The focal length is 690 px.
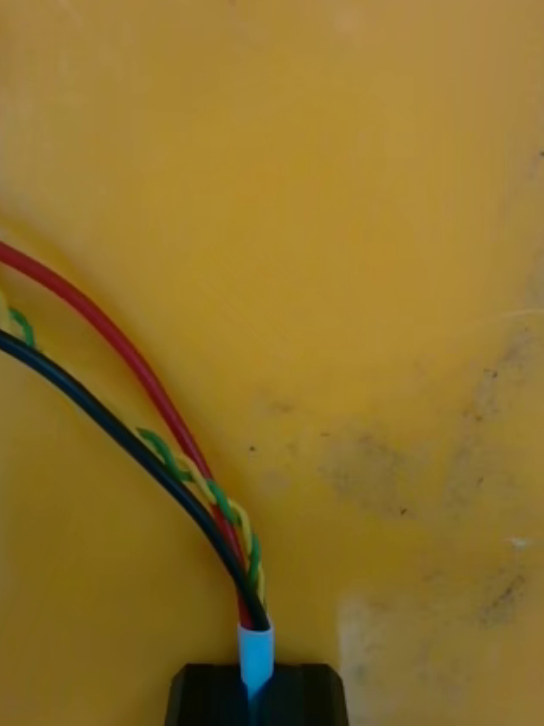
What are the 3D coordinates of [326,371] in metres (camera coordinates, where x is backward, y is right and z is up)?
(-0.082, 0.007, -0.001)

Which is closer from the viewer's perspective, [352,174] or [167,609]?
[352,174]

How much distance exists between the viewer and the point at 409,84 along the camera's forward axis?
71 mm

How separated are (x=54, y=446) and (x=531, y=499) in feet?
0.202

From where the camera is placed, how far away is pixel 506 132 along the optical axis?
0.239ft

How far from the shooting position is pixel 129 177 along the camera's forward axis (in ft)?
0.241

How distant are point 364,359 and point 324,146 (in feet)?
0.082

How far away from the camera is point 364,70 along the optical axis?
7.0 centimetres

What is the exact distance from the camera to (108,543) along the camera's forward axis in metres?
0.091

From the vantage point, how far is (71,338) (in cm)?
8.0

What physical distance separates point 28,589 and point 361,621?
0.046 metres

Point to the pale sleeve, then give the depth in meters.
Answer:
(255,654), 0.092 meters

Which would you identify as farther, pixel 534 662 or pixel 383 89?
pixel 534 662

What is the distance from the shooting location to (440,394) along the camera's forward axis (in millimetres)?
84

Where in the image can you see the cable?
[226, 538]

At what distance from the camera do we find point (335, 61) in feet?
0.229

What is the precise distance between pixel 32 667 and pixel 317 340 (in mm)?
64

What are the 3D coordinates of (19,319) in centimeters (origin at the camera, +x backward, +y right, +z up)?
(-7.8, -2.9, 0.5)

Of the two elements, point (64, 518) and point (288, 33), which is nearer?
point (288, 33)
